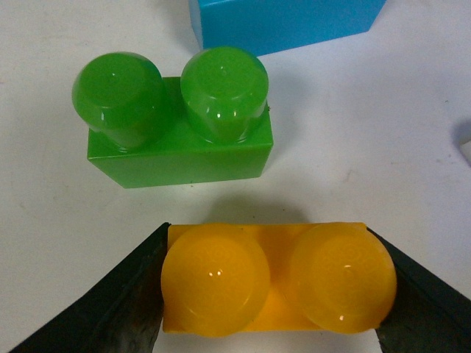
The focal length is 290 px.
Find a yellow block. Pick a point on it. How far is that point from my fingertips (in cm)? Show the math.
Where the fingertips would meet: at (264, 234), depth ~ 10.2 cm
Yellow block: at (322, 276), depth ~ 7.0 cm
Ahead = object depth - fingertip depth = 7.0 - 10.2 = -3.2 cm
Right of the fingertips ~ 1.1 cm
Down from the fingertips ~ 0.4 cm
Straight-line distance = sqrt(ahead**2 + right**2 + down**2) = sqrt((-3.2)**2 + 1.1**2 + 0.4**2) = 3.4 cm
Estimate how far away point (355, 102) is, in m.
0.15
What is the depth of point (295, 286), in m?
0.07
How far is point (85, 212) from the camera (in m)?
0.13
